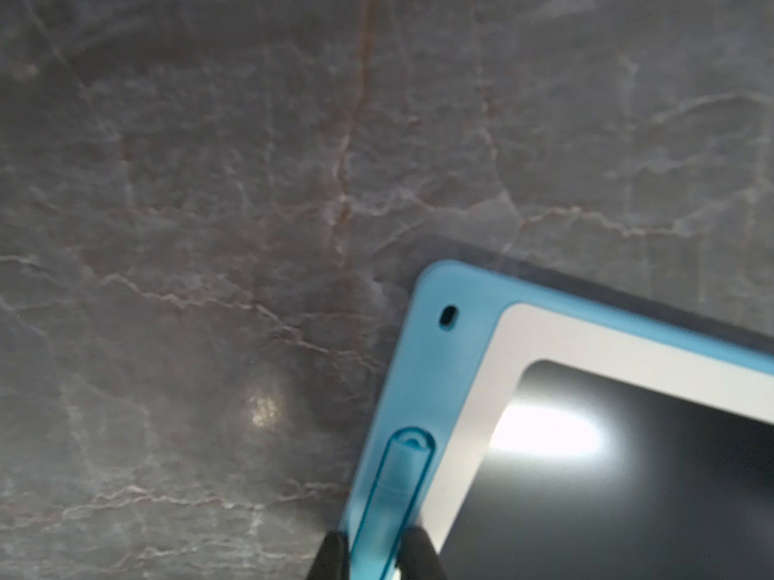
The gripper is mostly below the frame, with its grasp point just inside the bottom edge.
### Tell me if the tablet is further right than the fingers. (yes/no)
yes

### the depth at the tablet in metres? Leave out the unit.
0.09

### Measure how far the tablet sits above or below the gripper's centerline in the wrist view. Measure in metres. Leave out the unit. Use signs: + is up.
+0.02

